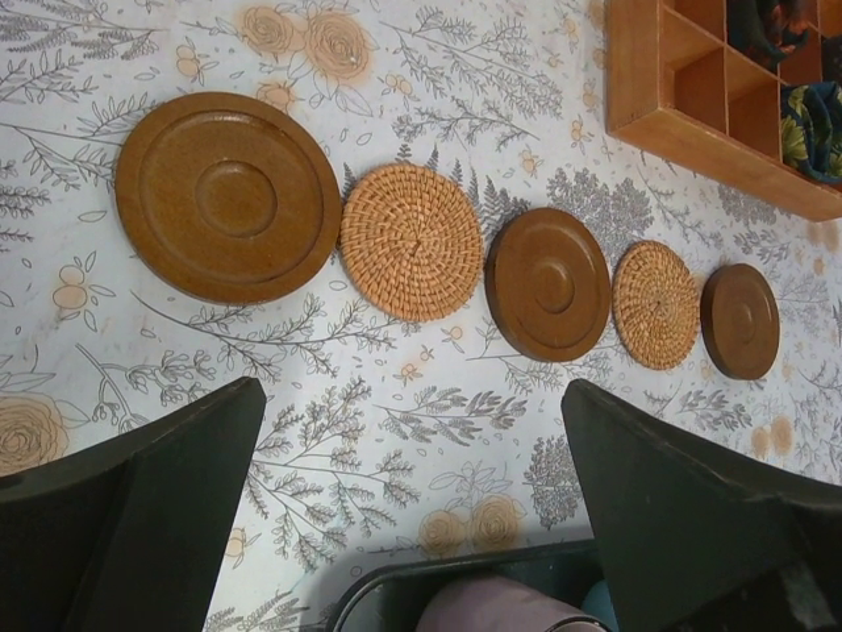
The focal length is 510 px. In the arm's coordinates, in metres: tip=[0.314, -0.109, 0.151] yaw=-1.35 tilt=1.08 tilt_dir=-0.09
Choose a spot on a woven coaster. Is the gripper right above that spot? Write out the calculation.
Woven coaster: at (411, 237)
Where the gripper would land: (282, 385)
Error right in the image ≈ 0.071 m
Error up in the image ≈ 0.090 m
Image right, in the arm's axes = (cos(yaw), sin(yaw)) = (cos(-1.35), sin(-1.35)) = (0.219, -0.976)
Image up, in the arm's axes = (-sin(yaw), cos(yaw)) = (0.976, 0.219)
Move = error right × image right + error up × image up = 0.071 × (0.219, -0.976) + 0.090 × (0.976, 0.219) = (0.103, -0.050) m
Target = tip + move = (0.314, -0.109) + (0.103, -0.050) = (0.417, -0.159) m
Distance to move = √(0.103² + (-0.050)²) = 0.114 m
Lined up (within 0.02 m)? 0.114 ≥ 0.02, so no
